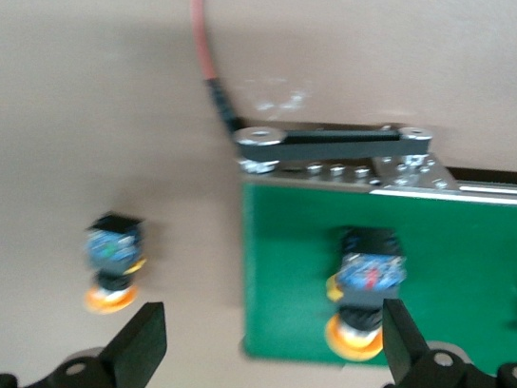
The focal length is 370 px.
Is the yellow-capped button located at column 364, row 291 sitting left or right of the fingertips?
right
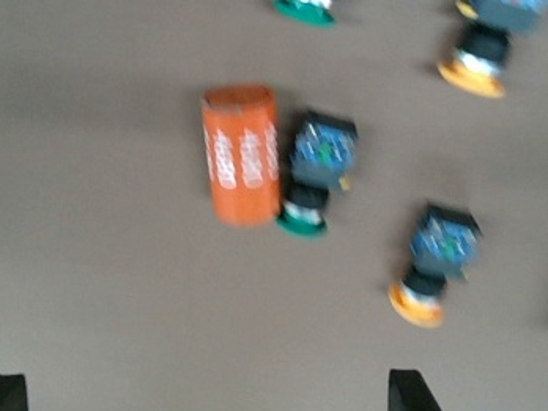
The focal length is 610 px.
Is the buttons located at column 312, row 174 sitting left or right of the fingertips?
right
